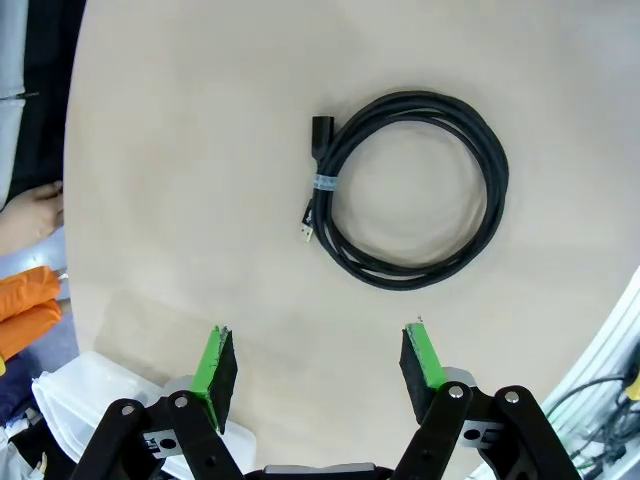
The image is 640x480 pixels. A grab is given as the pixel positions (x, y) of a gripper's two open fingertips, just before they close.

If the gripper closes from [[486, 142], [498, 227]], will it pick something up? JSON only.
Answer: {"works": false, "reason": "too_narrow"}

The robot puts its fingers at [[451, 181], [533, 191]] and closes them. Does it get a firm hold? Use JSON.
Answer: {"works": true}

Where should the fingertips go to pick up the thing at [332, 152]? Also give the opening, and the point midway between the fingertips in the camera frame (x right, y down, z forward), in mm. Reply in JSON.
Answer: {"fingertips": [[469, 193], [516, 193]], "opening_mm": 38, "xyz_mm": [132, -41, 252]}

